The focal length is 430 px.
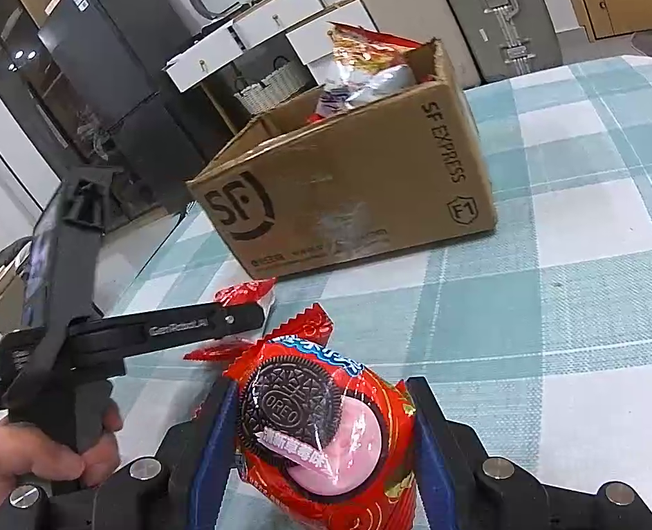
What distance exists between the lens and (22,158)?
300.3 cm

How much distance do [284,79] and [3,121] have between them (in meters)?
2.659

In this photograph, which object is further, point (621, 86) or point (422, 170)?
point (621, 86)

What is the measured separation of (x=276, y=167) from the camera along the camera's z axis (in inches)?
11.84

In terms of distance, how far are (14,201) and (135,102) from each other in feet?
6.531

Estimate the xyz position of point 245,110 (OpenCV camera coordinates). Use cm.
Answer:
(-50.6, -98.0, 252.8)

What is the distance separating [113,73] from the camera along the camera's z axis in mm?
2335

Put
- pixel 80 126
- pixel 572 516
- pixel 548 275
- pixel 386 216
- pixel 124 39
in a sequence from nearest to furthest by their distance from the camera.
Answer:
pixel 572 516 → pixel 548 275 → pixel 386 216 → pixel 124 39 → pixel 80 126

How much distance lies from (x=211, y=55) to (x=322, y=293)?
86.10 inches

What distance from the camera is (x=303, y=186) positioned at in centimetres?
30.4

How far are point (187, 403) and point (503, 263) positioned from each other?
25.8 cm

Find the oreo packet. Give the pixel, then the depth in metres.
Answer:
(324, 441), 0.101 metres

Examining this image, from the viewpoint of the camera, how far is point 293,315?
1.100 feet

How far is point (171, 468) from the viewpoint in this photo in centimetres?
7.5

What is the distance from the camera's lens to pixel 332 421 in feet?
0.341

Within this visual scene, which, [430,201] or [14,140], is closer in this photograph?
[430,201]

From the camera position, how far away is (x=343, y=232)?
0.321 metres

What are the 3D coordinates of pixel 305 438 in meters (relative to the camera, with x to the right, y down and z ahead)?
(-0.005, 0.044, 0.102)
